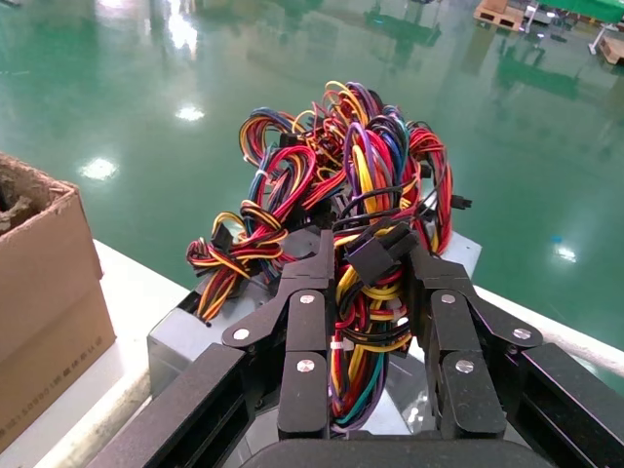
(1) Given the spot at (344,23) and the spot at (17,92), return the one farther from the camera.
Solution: the spot at (344,23)
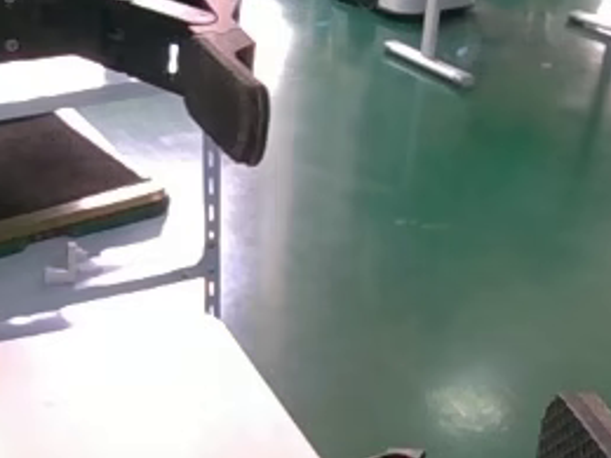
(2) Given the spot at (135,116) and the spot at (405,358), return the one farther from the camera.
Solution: the spot at (135,116)
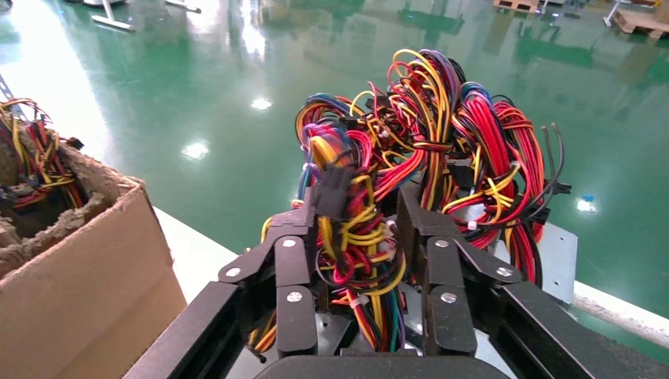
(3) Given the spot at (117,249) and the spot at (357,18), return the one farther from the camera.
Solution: the spot at (357,18)
